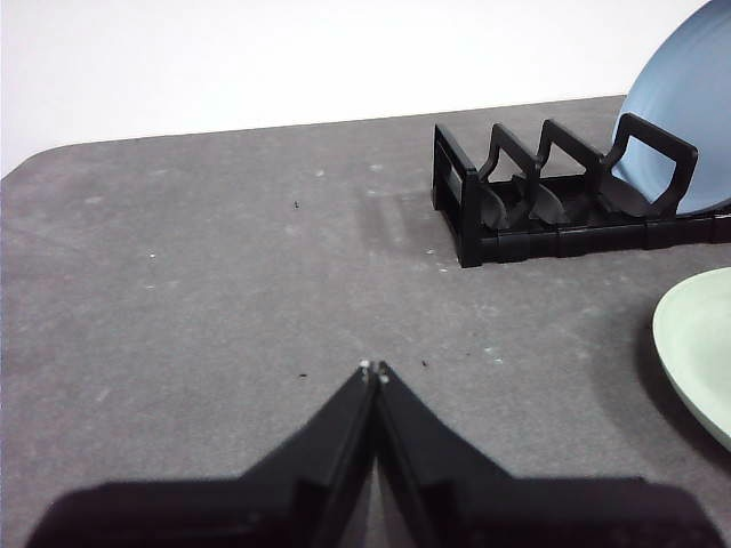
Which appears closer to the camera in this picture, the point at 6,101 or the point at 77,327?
the point at 77,327

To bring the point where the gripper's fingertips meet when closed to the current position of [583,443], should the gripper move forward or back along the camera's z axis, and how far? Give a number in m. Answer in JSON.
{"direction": "forward", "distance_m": 0.126}

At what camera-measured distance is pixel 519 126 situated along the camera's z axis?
68.9 cm

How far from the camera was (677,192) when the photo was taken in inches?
15.67

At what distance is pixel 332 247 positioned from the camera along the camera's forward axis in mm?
435

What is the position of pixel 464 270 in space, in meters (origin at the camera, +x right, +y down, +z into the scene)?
(0.069, -0.004, 0.397)

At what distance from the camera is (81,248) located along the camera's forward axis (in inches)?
17.69

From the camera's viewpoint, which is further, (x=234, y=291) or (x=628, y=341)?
(x=234, y=291)

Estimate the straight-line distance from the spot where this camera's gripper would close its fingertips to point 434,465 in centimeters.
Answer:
5.2

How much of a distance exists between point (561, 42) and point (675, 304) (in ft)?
1.832

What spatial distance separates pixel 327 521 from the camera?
7.3 cm

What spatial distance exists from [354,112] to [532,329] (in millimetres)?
506

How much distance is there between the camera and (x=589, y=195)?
0.474m

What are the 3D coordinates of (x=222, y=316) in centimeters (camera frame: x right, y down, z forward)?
(-10.5, 2.9, 35.9)

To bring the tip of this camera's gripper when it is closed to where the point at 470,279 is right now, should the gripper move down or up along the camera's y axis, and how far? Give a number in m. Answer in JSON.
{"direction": "up", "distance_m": 0.024}

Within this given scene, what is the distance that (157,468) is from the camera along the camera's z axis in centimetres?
25.6

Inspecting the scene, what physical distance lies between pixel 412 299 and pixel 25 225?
0.385 meters

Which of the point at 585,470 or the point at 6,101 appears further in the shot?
the point at 6,101

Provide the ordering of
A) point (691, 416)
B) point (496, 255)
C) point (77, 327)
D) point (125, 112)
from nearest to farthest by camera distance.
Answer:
point (691, 416), point (77, 327), point (496, 255), point (125, 112)

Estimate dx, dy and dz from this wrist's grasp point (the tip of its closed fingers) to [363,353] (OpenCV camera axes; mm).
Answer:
(-6, 22, 189)

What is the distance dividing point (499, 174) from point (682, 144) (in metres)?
0.198

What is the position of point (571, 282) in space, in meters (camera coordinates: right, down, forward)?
(0.143, 0.006, 0.378)

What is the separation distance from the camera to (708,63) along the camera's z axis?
0.448 metres

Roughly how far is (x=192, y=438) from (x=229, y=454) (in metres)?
0.024

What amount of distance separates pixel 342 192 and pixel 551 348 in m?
0.286

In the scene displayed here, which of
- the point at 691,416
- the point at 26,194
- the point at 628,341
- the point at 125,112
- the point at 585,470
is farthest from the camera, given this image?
the point at 125,112

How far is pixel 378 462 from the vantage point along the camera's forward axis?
0.373ft
